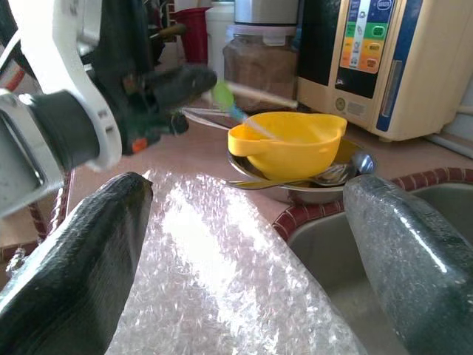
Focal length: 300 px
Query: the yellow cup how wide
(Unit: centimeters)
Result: 10.8 centimetres
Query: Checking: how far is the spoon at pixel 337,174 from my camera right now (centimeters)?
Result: 30.0 centimetres
